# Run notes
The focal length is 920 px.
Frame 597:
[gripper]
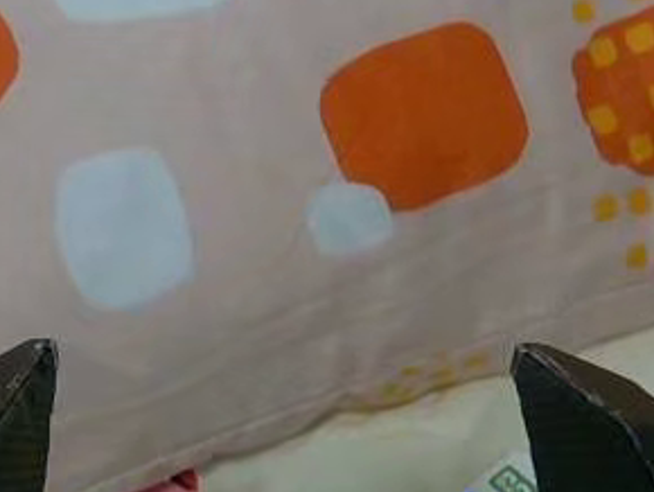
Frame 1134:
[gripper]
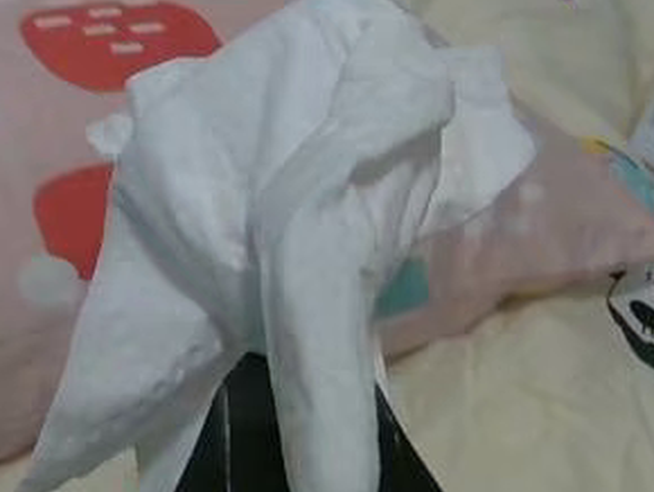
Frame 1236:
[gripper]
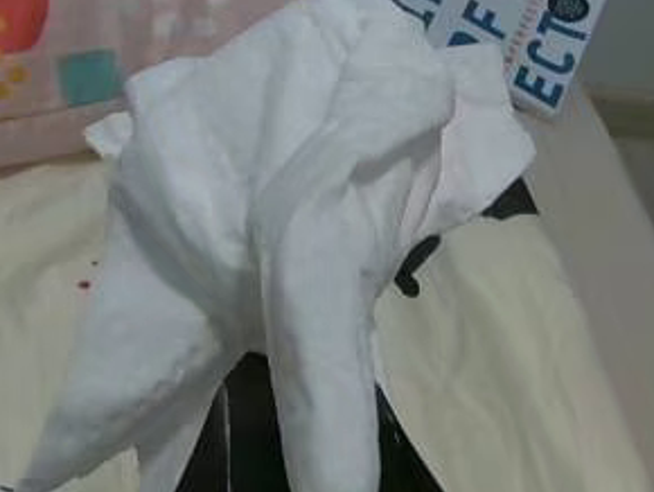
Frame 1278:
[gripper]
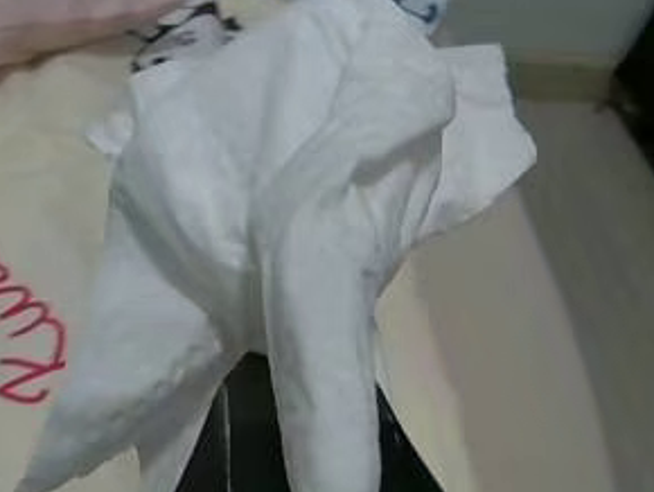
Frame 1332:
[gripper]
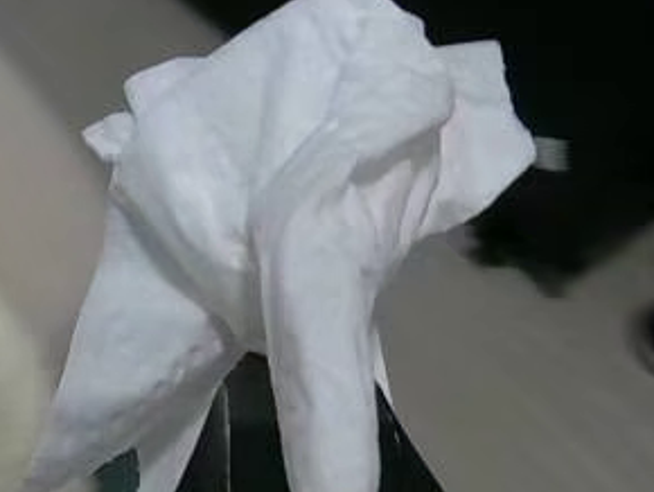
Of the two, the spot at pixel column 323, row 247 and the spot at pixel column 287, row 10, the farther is the spot at pixel column 287, row 10.
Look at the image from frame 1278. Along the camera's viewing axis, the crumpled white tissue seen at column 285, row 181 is 10.1 cm out.
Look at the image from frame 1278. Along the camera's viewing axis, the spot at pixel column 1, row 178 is 48.0 cm out.
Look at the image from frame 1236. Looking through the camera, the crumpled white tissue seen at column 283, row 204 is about 9.5 cm away.
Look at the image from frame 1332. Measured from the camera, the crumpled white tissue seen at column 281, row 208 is 9.2 cm away.
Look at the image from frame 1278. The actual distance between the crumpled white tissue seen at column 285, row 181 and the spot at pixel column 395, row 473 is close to 3.7 cm.
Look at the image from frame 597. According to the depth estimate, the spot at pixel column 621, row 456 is 9.0 cm from the camera.
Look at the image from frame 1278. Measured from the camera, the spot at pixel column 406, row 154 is 10.6 cm away.
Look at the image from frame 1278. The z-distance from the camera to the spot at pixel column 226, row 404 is 8.5 cm.
